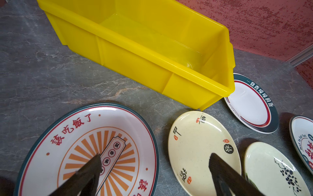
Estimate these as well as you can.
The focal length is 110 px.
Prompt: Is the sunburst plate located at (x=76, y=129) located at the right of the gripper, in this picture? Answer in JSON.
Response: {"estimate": false}

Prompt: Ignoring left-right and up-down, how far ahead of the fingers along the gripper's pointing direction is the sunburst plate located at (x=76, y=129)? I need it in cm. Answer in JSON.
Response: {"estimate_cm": 8.1}

